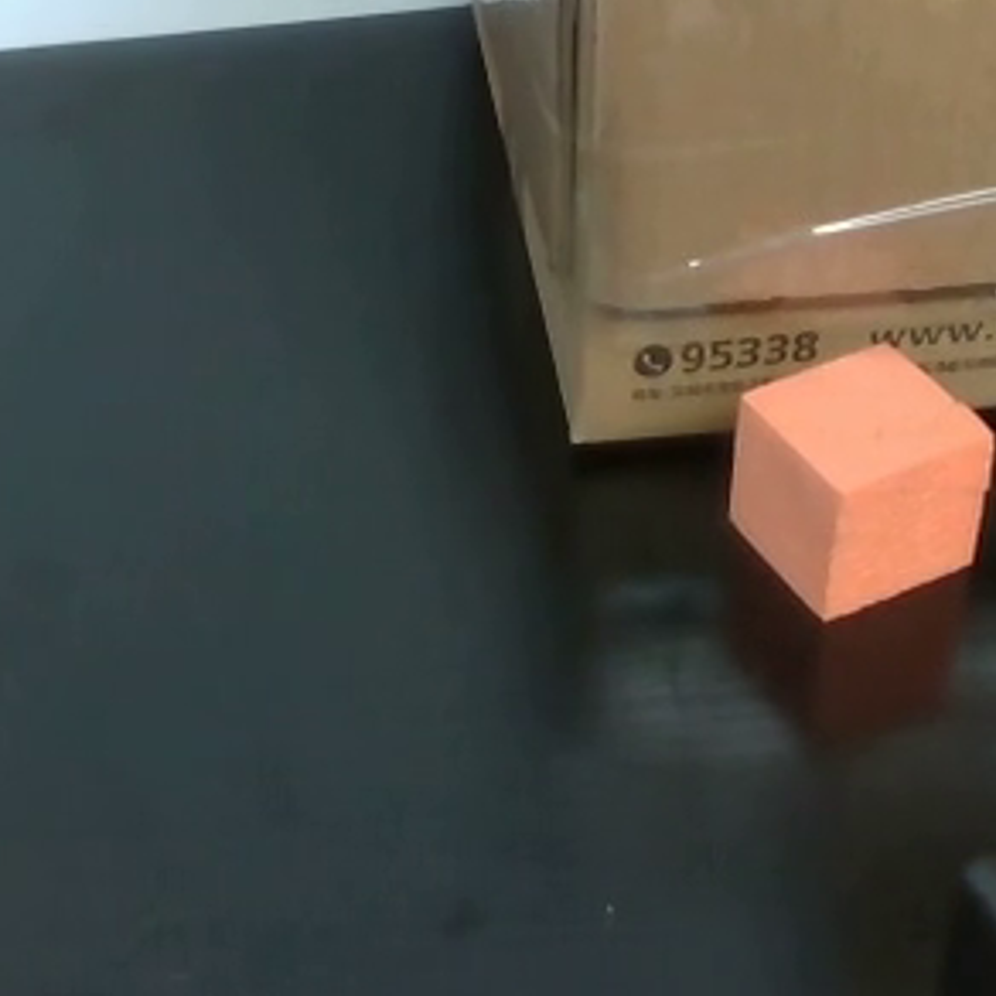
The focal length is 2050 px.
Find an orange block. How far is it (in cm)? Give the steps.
Pixel: (864, 465)
Edge pixels: (738, 526), (991, 431)
Apparent size = √((991 - 738)² + (526 - 431)²) = 270 px
Actual size ≈ 5.5 cm
Distance = focal length · actual size / apparent size = 2050 · 5.5 / 270 = 41.8 cm
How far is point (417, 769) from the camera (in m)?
0.394
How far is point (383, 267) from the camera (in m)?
0.521
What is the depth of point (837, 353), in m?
0.442
